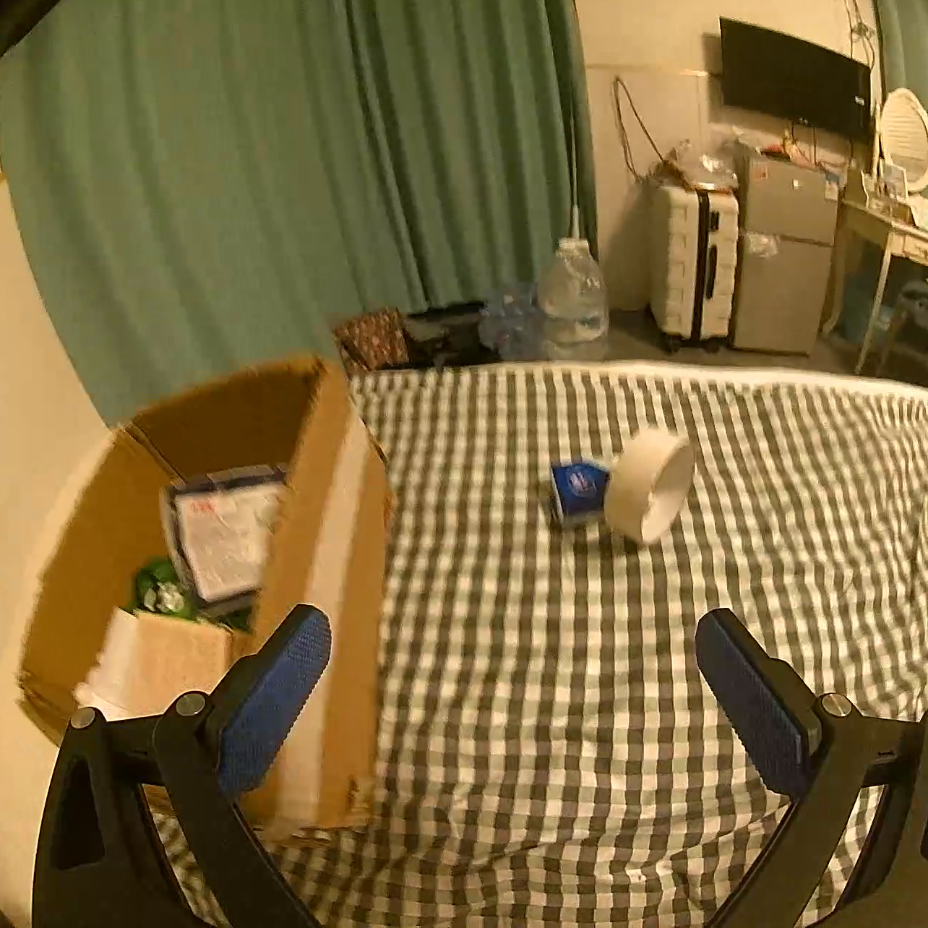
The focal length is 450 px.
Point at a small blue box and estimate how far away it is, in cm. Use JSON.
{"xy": [579, 482], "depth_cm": 32.0}
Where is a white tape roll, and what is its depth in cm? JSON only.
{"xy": [651, 479], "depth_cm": 27.3}
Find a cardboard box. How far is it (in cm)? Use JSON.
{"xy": [290, 414], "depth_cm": 31.9}
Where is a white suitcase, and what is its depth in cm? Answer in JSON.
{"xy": [692, 225], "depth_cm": 121.9}
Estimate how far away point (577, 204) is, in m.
1.588
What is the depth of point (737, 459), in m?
0.339
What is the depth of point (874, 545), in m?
0.262
